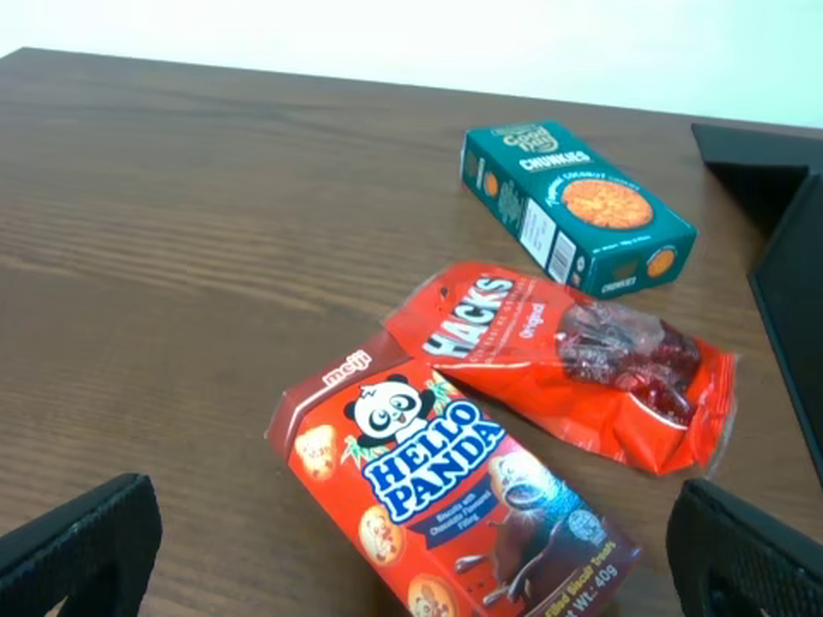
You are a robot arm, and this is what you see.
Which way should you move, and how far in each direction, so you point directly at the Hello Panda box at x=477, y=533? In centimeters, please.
Right: 2.4 cm, down: 8.3 cm
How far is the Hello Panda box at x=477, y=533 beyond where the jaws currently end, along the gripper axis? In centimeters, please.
Roughly 6.8 cm
